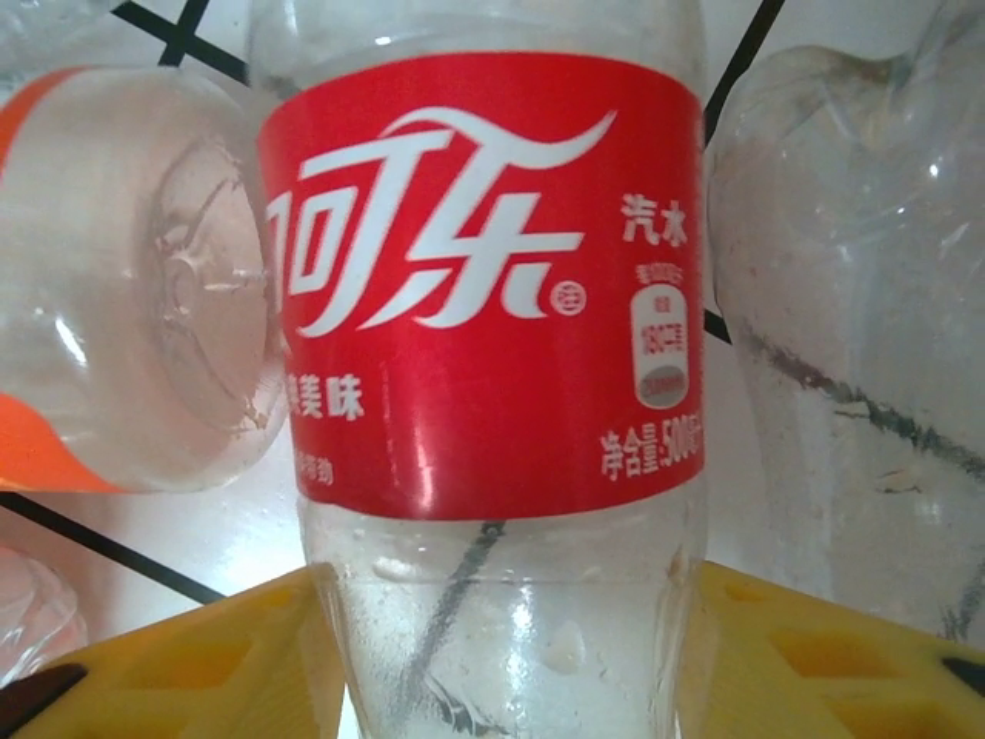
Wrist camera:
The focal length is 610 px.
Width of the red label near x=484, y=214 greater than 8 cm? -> no
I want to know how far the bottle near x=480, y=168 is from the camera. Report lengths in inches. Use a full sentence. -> Looking through the camera, the bottle near x=480, y=168 is about 2.3 in away.
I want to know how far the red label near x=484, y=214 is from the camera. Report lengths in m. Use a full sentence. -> The distance between the lens and the red label near x=484, y=214 is 0.059 m.
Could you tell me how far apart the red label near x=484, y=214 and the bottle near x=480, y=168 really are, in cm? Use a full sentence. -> Taking depth into account, the red label near x=484, y=214 and the bottle near x=480, y=168 are 0.4 cm apart.
